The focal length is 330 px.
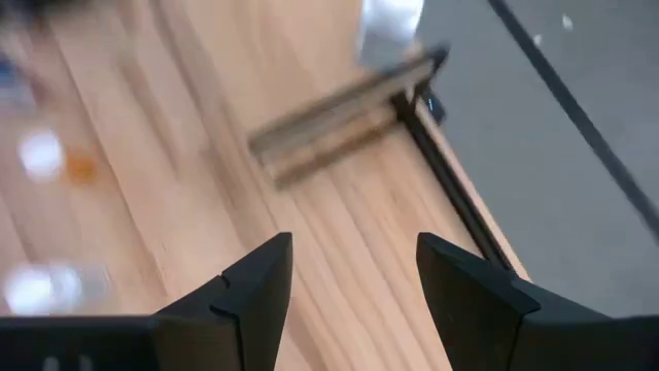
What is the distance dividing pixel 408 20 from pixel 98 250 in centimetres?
45.3

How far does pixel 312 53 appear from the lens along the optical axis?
1.117ft

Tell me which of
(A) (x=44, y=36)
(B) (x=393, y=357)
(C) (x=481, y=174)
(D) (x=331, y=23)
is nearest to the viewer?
(D) (x=331, y=23)

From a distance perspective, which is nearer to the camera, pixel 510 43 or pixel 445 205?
pixel 445 205

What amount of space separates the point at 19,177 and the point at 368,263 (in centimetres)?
48.2

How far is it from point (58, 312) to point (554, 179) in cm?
157.7

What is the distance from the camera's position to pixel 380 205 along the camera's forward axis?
0.457 meters

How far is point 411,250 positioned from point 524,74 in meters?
1.365

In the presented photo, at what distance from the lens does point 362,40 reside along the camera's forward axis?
0.306m

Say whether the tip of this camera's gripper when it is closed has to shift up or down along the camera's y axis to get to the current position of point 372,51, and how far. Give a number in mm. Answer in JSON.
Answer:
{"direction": "up", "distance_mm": 145}

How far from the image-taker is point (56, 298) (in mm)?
340

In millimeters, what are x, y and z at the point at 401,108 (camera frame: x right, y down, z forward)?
(104, -110, 473)

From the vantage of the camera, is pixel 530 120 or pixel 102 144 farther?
pixel 530 120

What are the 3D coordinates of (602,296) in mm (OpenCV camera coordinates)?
(1053, 417, 1269)

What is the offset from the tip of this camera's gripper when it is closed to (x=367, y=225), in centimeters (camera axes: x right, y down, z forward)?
(4.3, 3.3, 34.2)

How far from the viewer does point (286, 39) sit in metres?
0.343

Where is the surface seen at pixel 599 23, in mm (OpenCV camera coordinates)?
(1234, -739, 1506)

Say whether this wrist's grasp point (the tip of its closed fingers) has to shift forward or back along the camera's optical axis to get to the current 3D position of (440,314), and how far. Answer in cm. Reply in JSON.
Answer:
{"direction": "back", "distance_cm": 2.0}

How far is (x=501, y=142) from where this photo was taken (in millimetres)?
1376

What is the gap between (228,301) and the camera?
63mm

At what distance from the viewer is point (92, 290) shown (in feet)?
1.283

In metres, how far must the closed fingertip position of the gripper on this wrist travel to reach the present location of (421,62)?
0.246

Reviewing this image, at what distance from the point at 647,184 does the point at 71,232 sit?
1.890 m

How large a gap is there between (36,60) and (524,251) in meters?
1.502

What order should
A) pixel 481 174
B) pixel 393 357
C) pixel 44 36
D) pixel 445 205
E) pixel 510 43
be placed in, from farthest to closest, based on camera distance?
1. pixel 510 43
2. pixel 481 174
3. pixel 44 36
4. pixel 445 205
5. pixel 393 357

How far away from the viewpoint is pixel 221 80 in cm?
33.0
